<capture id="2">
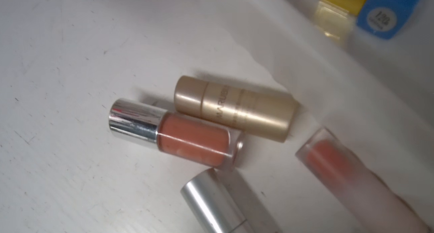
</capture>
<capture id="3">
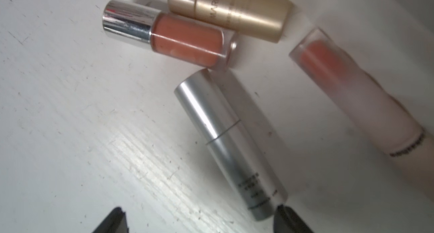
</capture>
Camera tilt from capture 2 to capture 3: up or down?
down

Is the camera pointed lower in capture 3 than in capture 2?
yes

